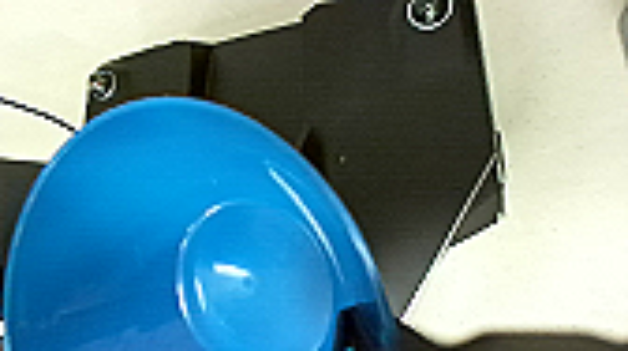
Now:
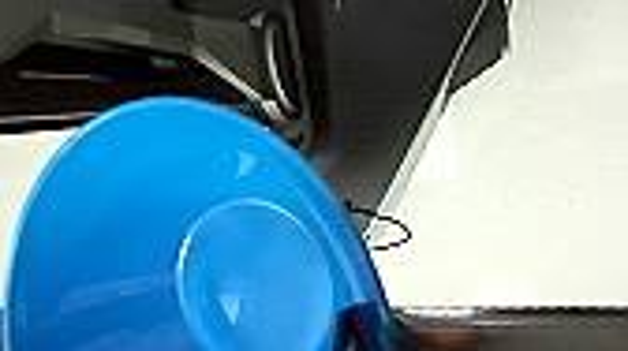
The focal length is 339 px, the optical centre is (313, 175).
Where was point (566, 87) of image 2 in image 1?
[562, 243]
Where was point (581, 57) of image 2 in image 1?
[574, 216]
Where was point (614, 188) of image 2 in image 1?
out of view
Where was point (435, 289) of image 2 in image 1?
out of view
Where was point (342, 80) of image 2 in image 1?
hidden
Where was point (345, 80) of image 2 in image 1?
hidden
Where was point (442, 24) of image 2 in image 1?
[441, 191]
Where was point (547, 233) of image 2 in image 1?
out of view
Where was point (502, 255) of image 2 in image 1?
out of view
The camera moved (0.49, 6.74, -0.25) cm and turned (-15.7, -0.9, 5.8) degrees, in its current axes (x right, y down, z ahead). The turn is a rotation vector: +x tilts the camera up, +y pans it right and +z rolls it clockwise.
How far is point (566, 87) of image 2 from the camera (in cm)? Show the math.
Same point in image 1: (562, 243)
Lens distortion: small
With the camera's turn undone = (562, 243) rotated by (15.7, 0.9, -5.8) degrees = (569, 124)
Shift in y = 124 - 87 = 37 px
Pixels from centre = 124 - 175 = -51 px
Depth = (focal length * move down - pixels from centre * move ahead) / shift = (339 * 6.74 - (-51) * (-0.25)) / 37 = (2284.86 - 12.75) / 37 = 2272.11 / 37 = 61.4 cm
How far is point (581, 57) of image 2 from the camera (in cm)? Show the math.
Same point in image 1: (574, 216)
Lens distortion: small
With the camera's turn undone = (574, 216) rotated by (15.7, 0.9, -5.8) degrees = (585, 95)
Shift in y = 95 - 57 = 38 px
Pixels from centre = 95 - 175 = -80 px
Depth = (focal length * move down - pixels from centre * move ahead) / shift = (339 * 6.74 - (-80) * (-0.25)) / 38 = (2284.86 - 20) / 38 = 2264.86 / 38 = 59.6 cm
